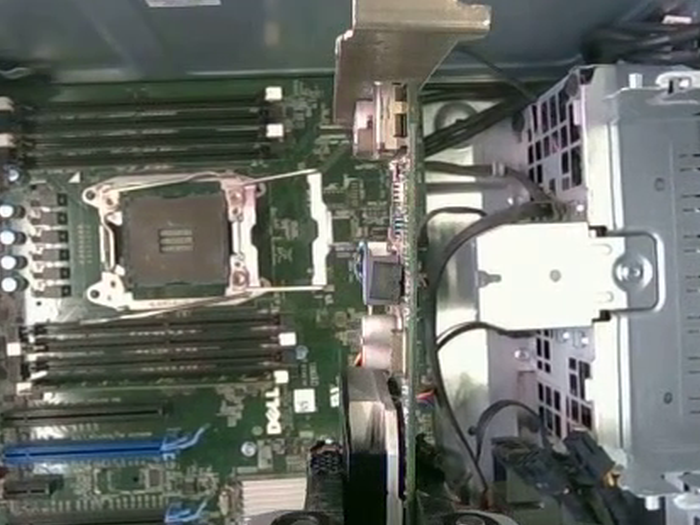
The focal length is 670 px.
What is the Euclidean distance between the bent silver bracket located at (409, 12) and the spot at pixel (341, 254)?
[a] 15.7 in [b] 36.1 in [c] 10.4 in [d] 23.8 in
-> c
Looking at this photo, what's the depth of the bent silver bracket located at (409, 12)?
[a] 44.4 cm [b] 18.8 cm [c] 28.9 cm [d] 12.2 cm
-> d
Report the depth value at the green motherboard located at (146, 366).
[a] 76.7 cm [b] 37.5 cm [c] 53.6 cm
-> b
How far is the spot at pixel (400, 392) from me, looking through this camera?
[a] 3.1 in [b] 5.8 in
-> b
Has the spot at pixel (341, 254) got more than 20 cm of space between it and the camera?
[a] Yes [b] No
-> a
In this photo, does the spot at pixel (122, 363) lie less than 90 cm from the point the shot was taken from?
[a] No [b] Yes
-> b
